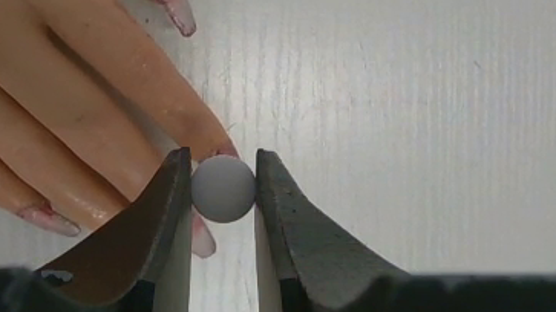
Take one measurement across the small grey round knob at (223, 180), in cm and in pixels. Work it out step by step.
Physical size ≈ 1.5 cm
Opposite edges: (223, 155), (223, 222)
Size in pixels = 222 - 155 = 67 px
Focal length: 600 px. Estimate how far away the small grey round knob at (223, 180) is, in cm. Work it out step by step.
Depth = focal length × physical size / size in pixels = 600 × 1.5 / 67 = 13.4 cm
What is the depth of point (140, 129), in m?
0.17
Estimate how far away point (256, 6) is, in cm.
19.3
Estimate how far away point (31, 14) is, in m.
0.15
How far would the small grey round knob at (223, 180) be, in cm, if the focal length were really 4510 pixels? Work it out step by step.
Depth = focal length × physical size / size in pixels = 4510 × 1.5 / 67 = 101.0 cm
